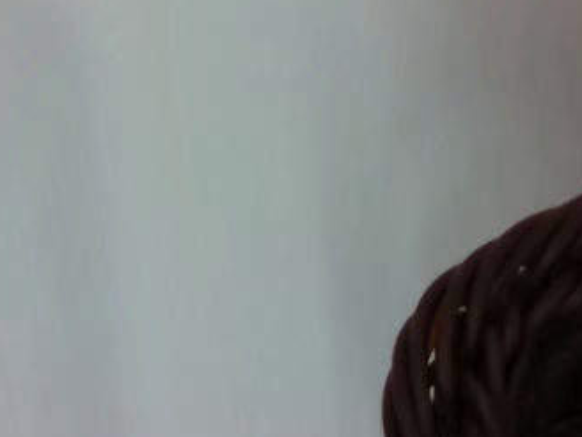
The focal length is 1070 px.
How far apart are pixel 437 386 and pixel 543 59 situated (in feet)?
0.476

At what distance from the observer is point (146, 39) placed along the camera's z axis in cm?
28.3

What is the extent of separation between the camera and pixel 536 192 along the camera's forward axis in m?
0.279

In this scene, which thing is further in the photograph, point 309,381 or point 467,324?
point 309,381

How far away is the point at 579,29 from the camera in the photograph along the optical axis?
0.959 feet

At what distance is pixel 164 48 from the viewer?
28.3cm

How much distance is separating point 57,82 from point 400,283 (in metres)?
0.103

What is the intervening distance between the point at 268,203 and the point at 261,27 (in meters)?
0.049

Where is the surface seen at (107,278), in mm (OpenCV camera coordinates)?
(-46, 15, 266)

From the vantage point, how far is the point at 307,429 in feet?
0.853

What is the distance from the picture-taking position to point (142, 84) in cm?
28.0

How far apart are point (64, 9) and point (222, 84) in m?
0.047

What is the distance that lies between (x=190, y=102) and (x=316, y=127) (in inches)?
1.32

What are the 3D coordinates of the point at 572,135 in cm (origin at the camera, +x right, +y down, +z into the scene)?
(7.3, -2.2, 28.4)

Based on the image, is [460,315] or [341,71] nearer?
[460,315]

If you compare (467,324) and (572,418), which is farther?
(572,418)

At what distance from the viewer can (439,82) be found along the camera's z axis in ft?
0.937

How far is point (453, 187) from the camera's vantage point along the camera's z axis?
0.278 m

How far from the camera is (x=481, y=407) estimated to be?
0.553 feet

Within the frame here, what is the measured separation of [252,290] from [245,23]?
7.3 cm

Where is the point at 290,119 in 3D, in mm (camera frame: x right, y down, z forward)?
(0, -26, 280)
